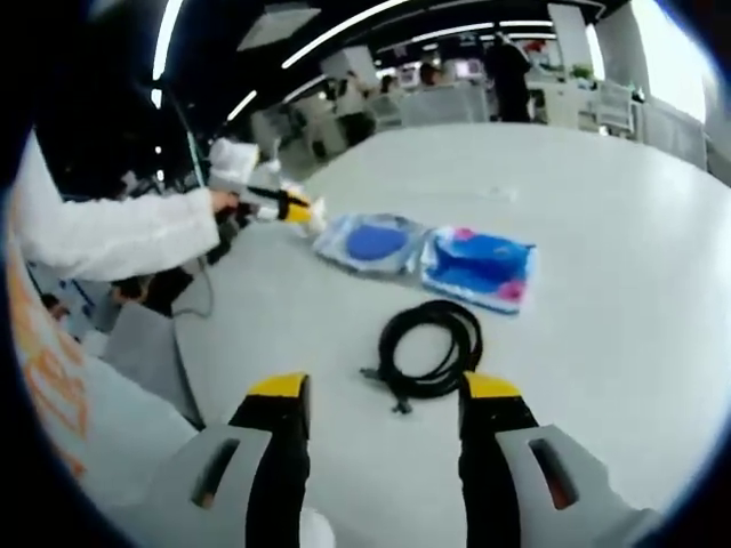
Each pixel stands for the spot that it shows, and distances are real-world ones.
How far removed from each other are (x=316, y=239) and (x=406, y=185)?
234 millimetres

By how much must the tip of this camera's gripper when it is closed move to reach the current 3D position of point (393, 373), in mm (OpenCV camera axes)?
(2, 45, 84)

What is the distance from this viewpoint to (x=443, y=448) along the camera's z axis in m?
0.157

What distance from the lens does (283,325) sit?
0.325 metres

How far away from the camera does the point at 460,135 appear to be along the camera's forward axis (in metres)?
0.705

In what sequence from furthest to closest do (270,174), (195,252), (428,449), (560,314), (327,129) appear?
1. (327,129)
2. (270,174)
3. (195,252)
4. (560,314)
5. (428,449)

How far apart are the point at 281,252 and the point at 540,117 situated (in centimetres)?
316.0

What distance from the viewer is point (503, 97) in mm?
1913

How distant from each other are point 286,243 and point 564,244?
0.525m

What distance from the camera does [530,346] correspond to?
0.634 ft

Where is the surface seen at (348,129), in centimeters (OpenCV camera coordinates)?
(-45.8, -209.0, 324.3)

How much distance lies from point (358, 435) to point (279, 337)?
0.183 metres

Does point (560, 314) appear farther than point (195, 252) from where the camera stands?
No

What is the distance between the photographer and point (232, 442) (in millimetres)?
49

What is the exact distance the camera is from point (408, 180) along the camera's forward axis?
537mm

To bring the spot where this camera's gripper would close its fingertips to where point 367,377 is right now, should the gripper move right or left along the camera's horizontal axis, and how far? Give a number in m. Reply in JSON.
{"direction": "left", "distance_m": 0.023}

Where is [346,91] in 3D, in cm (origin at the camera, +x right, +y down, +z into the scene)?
(-44.6, -240.9, 267.6)

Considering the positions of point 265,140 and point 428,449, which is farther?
point 265,140

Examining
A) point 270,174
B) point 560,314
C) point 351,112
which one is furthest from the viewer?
point 351,112

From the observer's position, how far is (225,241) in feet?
2.135

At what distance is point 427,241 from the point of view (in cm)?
31.0

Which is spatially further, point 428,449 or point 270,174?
point 270,174

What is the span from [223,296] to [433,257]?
445 mm

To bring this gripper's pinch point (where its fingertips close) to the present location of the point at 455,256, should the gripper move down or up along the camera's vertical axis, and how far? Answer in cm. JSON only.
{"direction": "up", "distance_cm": 6.8}

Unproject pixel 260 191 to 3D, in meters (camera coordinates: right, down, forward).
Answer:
(-0.193, -0.124, 0.349)

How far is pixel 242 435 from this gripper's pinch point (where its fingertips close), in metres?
0.092

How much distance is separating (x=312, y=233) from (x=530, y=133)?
2.424 feet
